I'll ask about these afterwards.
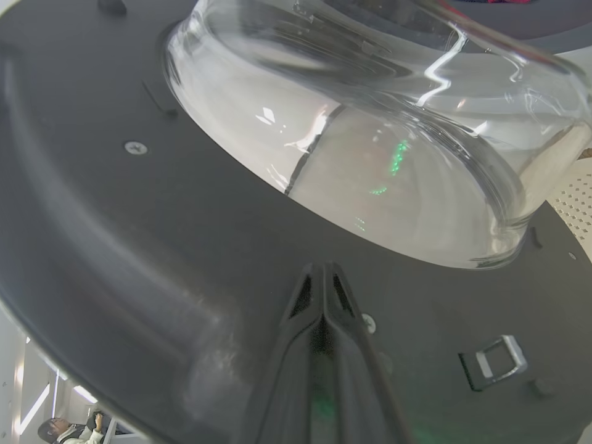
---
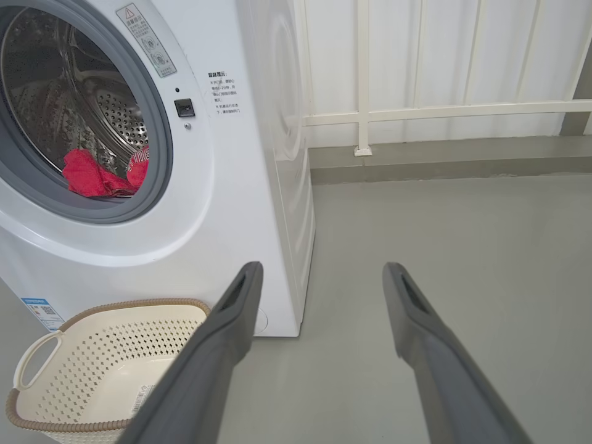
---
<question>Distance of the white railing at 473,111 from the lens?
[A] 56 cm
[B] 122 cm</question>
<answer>[B] 122 cm</answer>
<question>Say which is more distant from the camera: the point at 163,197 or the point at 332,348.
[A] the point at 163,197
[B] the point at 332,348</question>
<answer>[B] the point at 332,348</answer>
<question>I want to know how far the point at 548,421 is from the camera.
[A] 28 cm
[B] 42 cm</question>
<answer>[B] 42 cm</answer>
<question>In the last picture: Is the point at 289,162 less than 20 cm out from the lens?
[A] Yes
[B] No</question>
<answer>[B] No</answer>
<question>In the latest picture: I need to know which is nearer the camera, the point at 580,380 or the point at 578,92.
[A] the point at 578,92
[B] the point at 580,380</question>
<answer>[B] the point at 580,380</answer>
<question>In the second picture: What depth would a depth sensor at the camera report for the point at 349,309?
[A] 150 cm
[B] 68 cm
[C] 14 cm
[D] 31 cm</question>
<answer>[B] 68 cm</answer>
